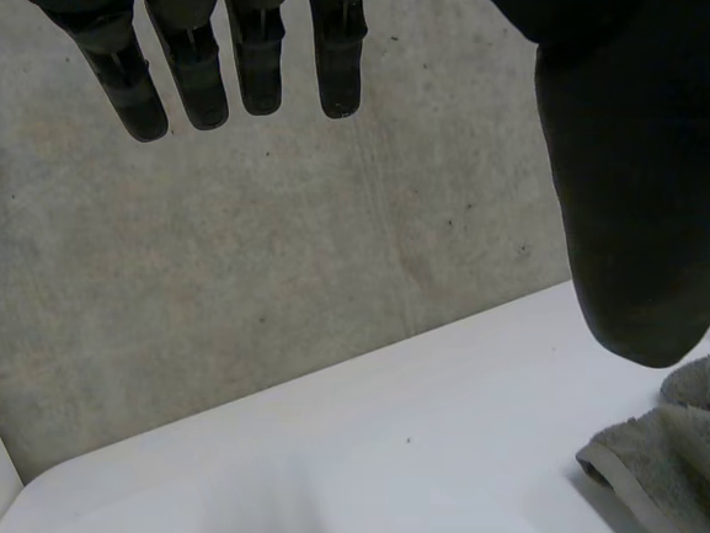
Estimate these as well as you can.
(1) What is the distance between the camera and pixel (423, 286)? Roughly is fine.
Solution: 0.74 meters
(2) Compare the depth of pixel (660, 428) and pixel (251, 276). Which is farther?
Solution: pixel (251, 276)
(3) What's the z-distance of pixel (118, 403) from the camera? Roughly is fine.
Solution: 0.65 meters
(4) Depth to pixel (44, 323), please. Roughly is fine.
Solution: 0.61 meters
(5) please estimate depth for pixel (315, 110)
Roughly is fine.
Solution: 0.65 meters
